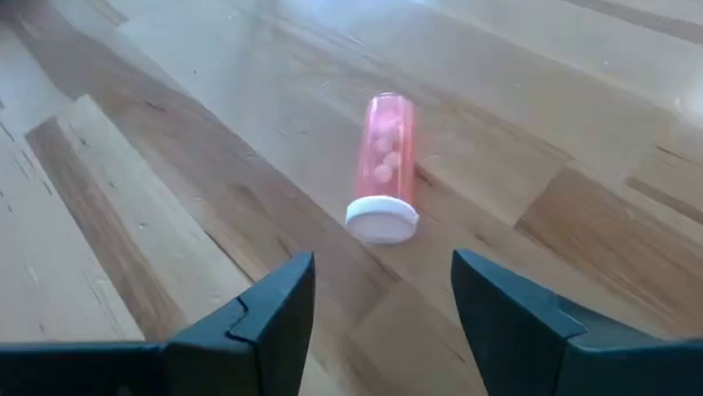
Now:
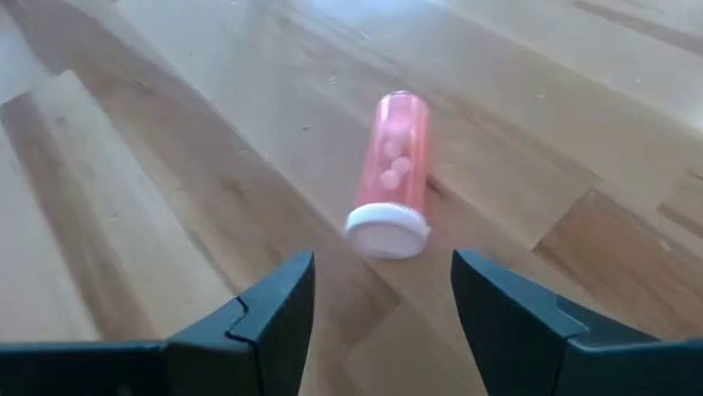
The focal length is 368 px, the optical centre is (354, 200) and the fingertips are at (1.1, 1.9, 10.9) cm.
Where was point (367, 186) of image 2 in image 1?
[362, 180]
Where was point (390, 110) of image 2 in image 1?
[379, 111]
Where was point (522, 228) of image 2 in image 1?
[503, 208]
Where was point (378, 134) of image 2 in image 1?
[369, 133]
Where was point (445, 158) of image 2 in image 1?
[430, 149]
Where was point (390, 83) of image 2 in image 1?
[380, 83]
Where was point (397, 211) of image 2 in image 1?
[391, 202]
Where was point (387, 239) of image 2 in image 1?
[382, 227]
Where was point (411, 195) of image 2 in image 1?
[401, 185]
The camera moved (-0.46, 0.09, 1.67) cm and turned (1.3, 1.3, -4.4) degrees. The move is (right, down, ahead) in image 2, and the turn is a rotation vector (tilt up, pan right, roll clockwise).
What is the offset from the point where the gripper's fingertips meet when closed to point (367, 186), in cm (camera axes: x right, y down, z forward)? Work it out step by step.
Same point in image 1: (362, 180)
Lens distortion: small, but the point shifts too little to triangulate reliably
Estimated depth ≈ 13.9 cm
Right of the camera = (x - centre x) * depth / focal length = (367 - 354) * 13.9 / 368 = 0.5 cm
Down from the camera = (y - centre y) * depth / focal length = (186 - 200) * 13.9 / 368 = -0.5 cm
From the fingertips = (right, down, depth) - fingertips = (0.5, -0.5, 13.9) - (1.1, 1.9, 10.9) = (-0.6, -2.4, 3.0) cm
Between the fingers? no
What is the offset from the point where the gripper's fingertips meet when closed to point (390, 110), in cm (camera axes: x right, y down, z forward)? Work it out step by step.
Same point in image 1: (379, 111)
Lens distortion: small
Without the rotation = (379, 111) rotated by (-1.3, -1.3, 4.4) degrees = (377, 122)
Shift in x = 377 - 390 = -13 px
Pixels from centre = 377 - 354 = 23 px
Depth = (focal length * move right - pixels from centre * move ahead) / shift = (368 * (-0.46) - 23 * 1.67) / (-13) = (-169.28 - 38.41) / (-13) = -207.69 / (-13) = 16.0 cm
Right of the camera = (x - centre x) * depth / focal length = (390 - 354) * 16.0 / 368 = 1.6 cm
Down from the camera = (y - centre y) * depth / focal length = (110 - 200) * 16.0 / 368 = -3.9 cm
From the fingertips = (right, down, depth) - fingertips = (1.6, -3.9, 16.0) - (1.1, 1.9, 10.9) = (0.5, -5.8, 5.1) cm
Between the fingers? no
